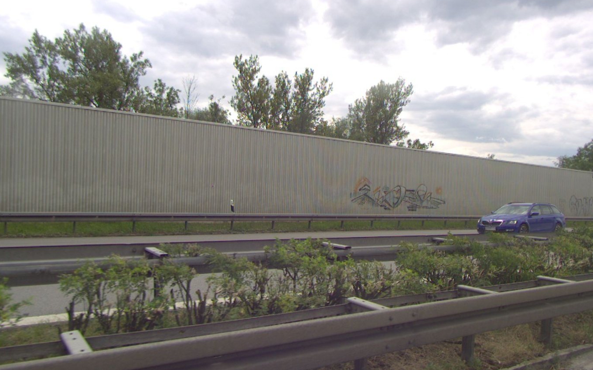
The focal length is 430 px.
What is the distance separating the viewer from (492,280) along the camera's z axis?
5.11 metres

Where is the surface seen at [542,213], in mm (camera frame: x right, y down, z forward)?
(10292, 1191, 18655)

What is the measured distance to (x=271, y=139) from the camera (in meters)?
20.6

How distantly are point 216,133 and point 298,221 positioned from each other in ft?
18.6

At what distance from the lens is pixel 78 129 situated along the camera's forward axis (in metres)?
15.6

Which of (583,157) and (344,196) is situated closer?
(344,196)

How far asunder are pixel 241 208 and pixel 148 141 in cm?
506

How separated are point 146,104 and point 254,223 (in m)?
29.3

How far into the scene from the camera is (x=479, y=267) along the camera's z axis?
5181 millimetres

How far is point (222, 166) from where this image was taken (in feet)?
62.5

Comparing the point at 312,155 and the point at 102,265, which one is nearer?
the point at 102,265

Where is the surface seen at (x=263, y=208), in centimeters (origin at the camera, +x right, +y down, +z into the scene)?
(-160, 107, 2031)

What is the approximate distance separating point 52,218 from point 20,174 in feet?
8.02

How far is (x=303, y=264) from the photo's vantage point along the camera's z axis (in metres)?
3.92

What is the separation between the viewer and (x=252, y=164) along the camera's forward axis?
19911 millimetres

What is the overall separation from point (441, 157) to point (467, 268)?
81.0ft

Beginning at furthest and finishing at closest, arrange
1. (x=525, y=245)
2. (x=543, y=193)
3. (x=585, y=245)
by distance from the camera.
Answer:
(x=543, y=193) > (x=585, y=245) > (x=525, y=245)

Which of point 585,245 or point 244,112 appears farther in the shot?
point 244,112

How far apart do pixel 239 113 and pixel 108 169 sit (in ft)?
117

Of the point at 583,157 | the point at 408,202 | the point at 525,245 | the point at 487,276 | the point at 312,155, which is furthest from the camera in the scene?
the point at 583,157

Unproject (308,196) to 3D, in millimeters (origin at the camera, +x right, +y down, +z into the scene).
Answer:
(579, 592, 21794)

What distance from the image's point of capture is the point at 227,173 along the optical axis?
19.2m

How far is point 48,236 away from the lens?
12.9 meters
